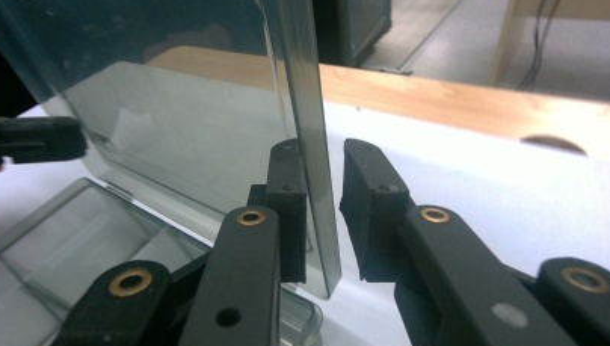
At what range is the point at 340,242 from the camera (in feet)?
0.683

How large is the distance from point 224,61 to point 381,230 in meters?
0.084

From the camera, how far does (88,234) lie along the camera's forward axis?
0.194 m

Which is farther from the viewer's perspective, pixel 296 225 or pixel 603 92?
pixel 603 92

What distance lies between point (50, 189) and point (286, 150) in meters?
0.298

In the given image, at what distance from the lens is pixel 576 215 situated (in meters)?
0.193

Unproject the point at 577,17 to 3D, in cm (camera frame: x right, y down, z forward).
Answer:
(88.5, -50.6, 107.8)

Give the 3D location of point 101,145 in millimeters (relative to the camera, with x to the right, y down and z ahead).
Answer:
(-142, -19, 226)

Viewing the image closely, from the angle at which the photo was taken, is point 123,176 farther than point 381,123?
No

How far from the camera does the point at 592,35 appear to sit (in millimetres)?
1588

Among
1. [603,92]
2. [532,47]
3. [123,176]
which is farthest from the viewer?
[532,47]

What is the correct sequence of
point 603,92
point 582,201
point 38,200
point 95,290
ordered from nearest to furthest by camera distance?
point 95,290 → point 582,201 → point 38,200 → point 603,92

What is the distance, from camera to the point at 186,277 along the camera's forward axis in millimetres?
65

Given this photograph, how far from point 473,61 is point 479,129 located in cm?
159.5

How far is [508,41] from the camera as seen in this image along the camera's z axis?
129.7 centimetres

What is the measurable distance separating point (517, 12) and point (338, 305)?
4.619 feet

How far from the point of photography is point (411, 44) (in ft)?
6.156

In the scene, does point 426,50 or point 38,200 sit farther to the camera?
point 426,50

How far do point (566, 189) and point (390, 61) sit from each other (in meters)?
1.718

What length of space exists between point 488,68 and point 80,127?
1.758 metres

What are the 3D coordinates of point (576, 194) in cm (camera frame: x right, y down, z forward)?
(16.7, 1.3, 20.4)

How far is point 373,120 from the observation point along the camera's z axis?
0.289 meters

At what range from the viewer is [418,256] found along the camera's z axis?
0.065m
